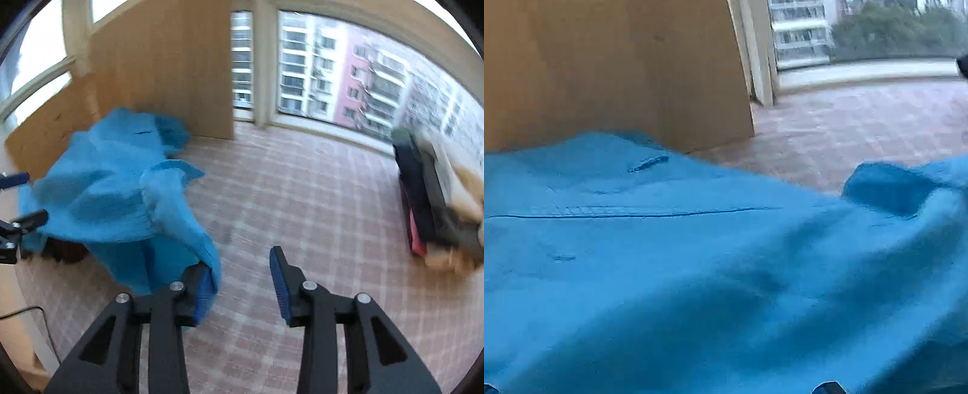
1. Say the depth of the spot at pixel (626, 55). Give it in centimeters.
37.2
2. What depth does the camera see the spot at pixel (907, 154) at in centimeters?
39.2
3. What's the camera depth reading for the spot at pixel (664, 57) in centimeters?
38.0
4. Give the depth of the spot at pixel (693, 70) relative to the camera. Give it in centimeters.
39.5
